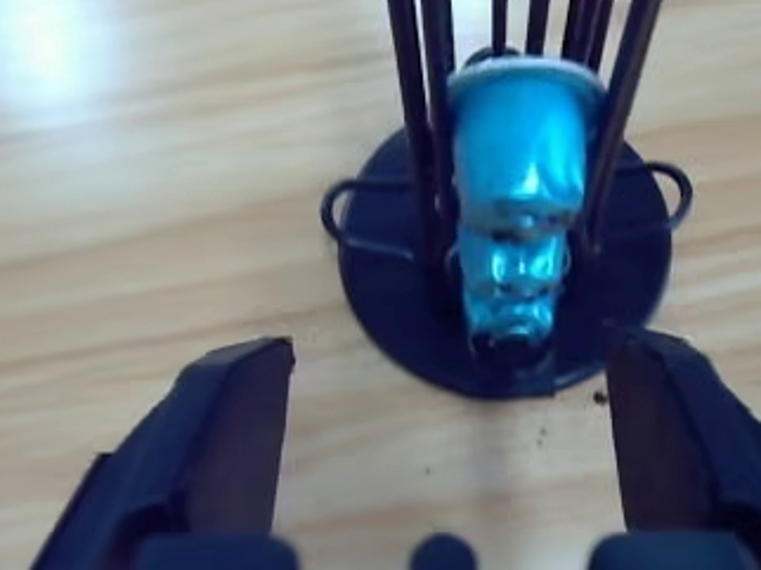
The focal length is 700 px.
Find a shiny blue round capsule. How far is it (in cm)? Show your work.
Location: (518, 202)
Endpoints: (459, 199), (584, 199)
Span in the image = 584 - 459 = 125 px
Actual span ~ 2.5 cm
Distance = focal length * actual span / span in the image = 700 * 2.5 / 125 = 14.0 cm
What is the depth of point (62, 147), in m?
0.259
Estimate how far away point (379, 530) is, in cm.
21.5
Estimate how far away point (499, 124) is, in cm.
13.5
